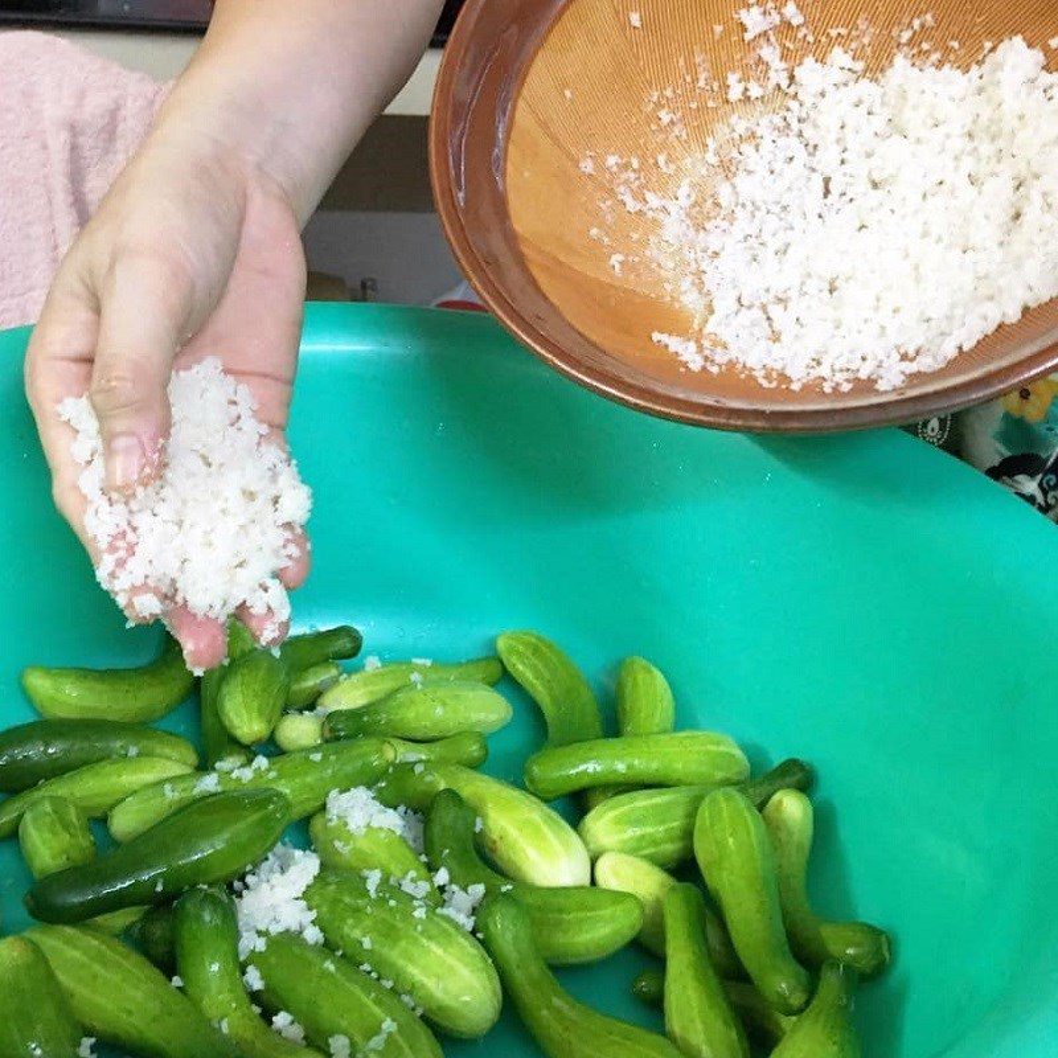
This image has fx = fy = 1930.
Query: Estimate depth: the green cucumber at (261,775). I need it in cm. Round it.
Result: 66 cm
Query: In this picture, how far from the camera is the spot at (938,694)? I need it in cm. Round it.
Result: 66 cm
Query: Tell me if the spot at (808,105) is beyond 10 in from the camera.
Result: Yes
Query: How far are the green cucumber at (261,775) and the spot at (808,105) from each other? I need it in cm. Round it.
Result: 29 cm
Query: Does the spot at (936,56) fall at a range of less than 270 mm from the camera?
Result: No
